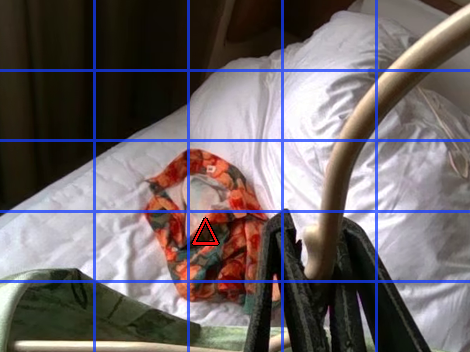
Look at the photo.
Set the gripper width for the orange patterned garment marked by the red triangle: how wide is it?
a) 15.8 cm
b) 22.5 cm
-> b)
